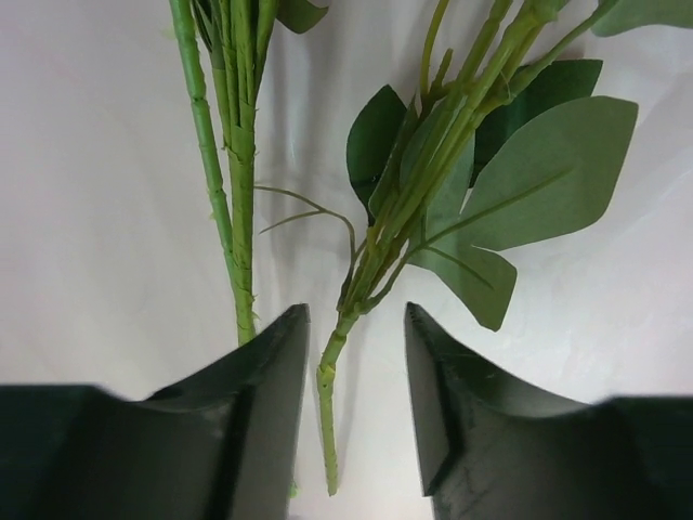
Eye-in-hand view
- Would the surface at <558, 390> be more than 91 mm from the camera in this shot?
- Yes.
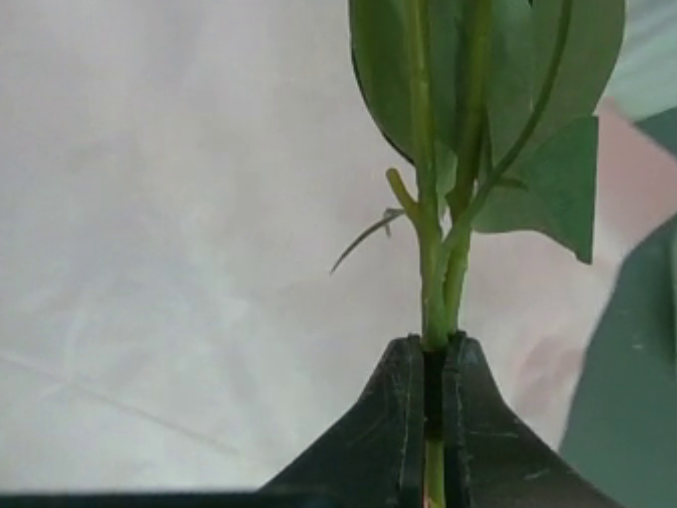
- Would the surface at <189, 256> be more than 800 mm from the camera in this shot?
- No.
